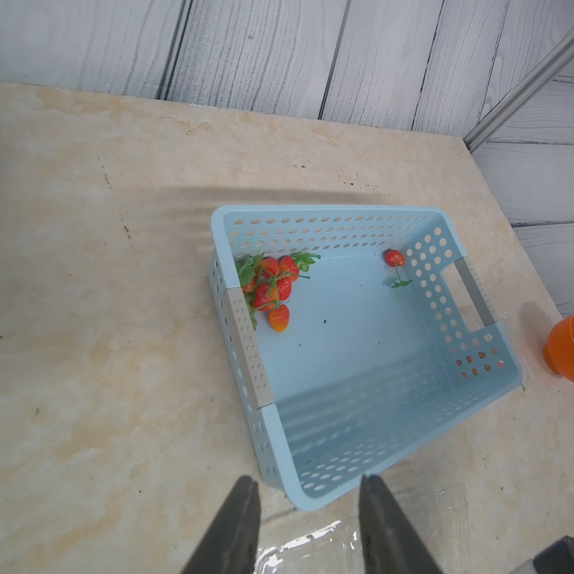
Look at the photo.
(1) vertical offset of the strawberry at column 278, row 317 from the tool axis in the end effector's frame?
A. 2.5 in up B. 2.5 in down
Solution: B.
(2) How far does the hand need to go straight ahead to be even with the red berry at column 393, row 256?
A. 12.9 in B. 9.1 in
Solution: A.
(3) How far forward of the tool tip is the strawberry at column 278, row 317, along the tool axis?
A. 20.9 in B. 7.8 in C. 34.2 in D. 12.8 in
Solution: B.
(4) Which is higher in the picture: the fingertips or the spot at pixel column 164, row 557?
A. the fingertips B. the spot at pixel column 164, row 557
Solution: A.
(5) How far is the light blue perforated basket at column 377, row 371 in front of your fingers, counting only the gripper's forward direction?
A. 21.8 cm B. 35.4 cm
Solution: A.
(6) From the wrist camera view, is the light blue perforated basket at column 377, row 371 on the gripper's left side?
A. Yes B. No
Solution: B.
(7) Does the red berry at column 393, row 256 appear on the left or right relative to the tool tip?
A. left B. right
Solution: B.
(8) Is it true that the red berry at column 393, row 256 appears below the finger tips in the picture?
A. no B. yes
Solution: A.
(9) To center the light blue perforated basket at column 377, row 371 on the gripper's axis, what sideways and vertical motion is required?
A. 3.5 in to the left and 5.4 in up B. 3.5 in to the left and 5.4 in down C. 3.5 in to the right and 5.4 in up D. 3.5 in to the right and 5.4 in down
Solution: D.
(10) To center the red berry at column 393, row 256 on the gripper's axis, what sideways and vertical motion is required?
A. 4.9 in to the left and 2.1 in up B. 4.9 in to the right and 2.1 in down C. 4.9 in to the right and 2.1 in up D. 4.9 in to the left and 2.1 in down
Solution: B.
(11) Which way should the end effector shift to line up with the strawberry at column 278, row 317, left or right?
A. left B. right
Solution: A.
